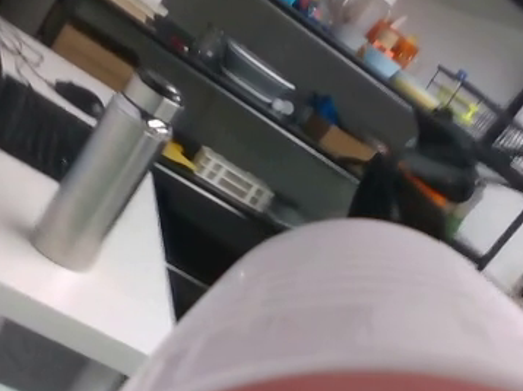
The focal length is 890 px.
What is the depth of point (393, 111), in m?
2.848
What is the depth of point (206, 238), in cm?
274.5
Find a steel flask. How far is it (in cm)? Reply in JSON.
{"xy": [107, 178], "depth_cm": 100.5}
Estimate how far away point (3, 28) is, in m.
1.919
